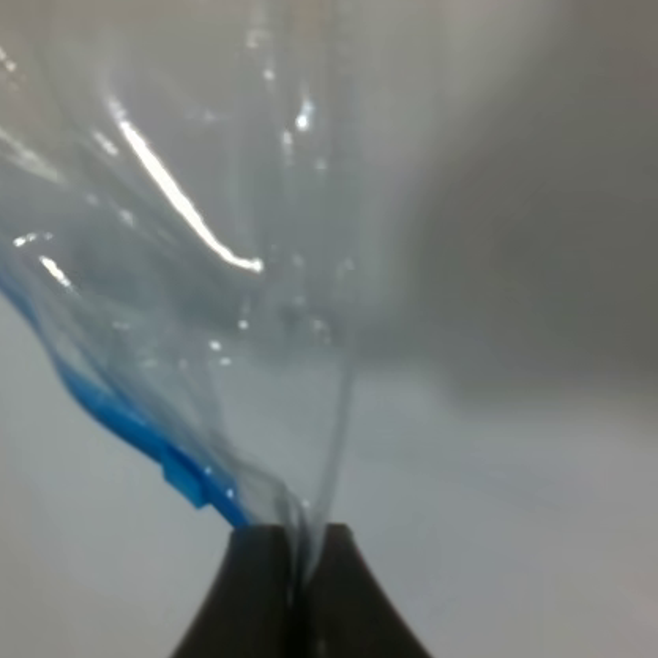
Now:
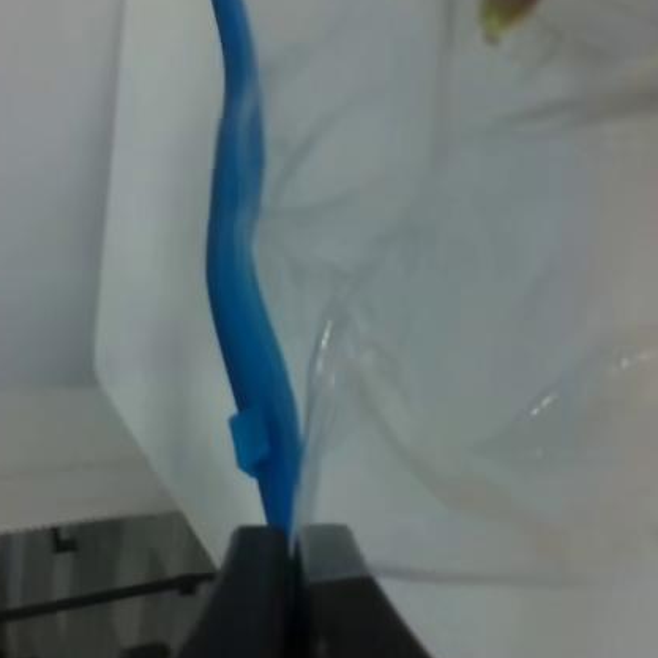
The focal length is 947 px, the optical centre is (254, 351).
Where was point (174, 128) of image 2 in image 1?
out of view
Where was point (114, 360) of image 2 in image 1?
out of view
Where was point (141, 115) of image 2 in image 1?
out of view
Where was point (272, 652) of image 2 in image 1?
on the gripper
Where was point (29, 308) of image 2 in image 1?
out of view
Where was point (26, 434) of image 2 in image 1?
out of view
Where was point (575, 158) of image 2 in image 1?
out of view
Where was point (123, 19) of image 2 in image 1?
out of view
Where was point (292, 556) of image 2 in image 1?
on the gripper
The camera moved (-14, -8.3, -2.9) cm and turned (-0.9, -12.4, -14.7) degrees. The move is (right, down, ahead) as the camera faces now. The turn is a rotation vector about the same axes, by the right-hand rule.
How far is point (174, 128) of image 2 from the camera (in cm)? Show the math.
In image 1: out of view, so can't triangulate
Depth by eye: about 61.3 cm
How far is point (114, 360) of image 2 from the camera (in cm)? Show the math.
In image 1: out of view, so can't triangulate
Depth by eye: about 74.7 cm
